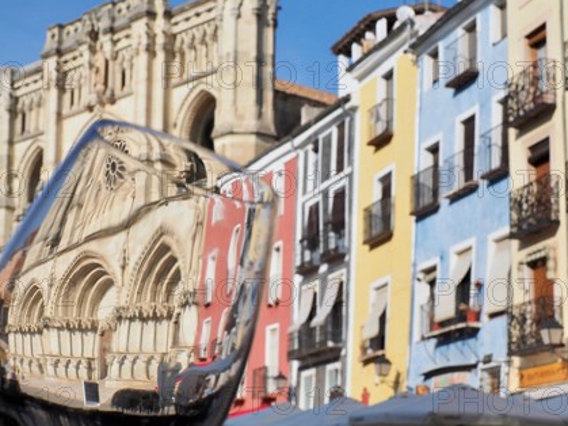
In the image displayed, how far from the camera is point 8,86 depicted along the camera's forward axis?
63033 millimetres

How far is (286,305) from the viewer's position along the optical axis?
38549mm

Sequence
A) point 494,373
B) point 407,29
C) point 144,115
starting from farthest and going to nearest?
point 144,115 → point 407,29 → point 494,373

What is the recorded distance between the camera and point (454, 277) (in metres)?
27.5

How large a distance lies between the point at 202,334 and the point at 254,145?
1748 inches

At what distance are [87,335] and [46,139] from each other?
189ft

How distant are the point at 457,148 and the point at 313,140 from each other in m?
10.2

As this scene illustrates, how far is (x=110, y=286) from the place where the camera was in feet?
6.68

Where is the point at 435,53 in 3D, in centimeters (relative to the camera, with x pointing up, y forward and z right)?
(346, 3028, 329)

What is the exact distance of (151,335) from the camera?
1989 millimetres

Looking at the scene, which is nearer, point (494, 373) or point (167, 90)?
point (494, 373)

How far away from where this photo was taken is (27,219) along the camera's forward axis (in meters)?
2.22

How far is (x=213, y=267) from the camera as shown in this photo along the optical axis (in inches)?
82.9

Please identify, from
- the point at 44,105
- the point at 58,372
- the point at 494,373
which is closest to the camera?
the point at 58,372

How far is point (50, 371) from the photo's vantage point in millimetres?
1997

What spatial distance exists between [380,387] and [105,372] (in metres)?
29.4

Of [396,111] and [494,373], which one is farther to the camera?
[396,111]

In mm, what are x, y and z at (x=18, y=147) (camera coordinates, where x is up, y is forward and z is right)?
(2917, 62012, -11787)

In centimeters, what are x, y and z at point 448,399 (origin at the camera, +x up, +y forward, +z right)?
(-210, 1569, 185)

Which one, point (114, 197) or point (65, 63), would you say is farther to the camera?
point (65, 63)

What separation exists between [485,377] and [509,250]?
7.84 ft

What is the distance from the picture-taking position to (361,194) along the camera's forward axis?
33584 mm

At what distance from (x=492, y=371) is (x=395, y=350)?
5271 millimetres
